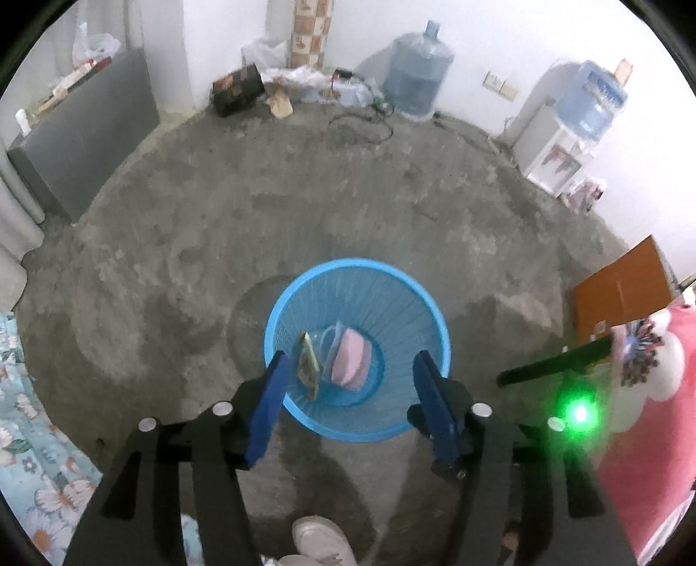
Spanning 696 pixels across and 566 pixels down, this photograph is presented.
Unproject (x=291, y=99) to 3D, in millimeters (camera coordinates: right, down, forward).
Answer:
(-232, -797, 889)

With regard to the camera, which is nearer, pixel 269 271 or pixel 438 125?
pixel 269 271

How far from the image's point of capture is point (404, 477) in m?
0.463

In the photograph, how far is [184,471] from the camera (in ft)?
1.207

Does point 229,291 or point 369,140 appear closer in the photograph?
point 229,291

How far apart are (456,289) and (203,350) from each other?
62.3cm

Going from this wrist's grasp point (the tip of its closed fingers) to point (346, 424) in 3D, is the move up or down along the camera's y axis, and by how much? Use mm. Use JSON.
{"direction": "down", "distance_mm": 161}

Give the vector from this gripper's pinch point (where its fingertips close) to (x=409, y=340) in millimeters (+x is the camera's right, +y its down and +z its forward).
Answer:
(108, 48, 318)

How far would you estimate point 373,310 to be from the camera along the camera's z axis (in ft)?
1.574

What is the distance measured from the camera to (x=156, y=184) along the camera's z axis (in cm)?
63.5

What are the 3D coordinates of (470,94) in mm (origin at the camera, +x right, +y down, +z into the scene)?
(593, -951, 928)

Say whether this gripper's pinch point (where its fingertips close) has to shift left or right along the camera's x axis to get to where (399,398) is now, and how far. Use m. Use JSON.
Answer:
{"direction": "right", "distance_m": 0.088}

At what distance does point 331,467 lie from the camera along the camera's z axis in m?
0.451

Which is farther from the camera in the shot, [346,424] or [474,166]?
[474,166]

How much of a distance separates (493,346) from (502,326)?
0.073m

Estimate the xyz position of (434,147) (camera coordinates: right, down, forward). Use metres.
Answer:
(0.349, -0.575, 0.921)

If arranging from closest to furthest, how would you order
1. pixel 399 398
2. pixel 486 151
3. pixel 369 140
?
pixel 399 398
pixel 369 140
pixel 486 151

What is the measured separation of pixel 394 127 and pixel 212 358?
1.024 metres

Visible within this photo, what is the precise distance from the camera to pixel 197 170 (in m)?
0.679

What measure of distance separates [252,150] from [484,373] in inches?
37.02

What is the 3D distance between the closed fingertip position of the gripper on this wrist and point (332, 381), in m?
0.379

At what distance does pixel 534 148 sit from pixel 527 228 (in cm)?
46.2

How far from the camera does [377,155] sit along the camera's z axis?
2.717 feet

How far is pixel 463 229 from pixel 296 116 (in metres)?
0.737

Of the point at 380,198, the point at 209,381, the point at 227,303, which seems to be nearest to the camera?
the point at 209,381

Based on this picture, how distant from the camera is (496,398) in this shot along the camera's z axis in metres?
0.567

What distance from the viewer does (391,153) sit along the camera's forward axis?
84.6 centimetres
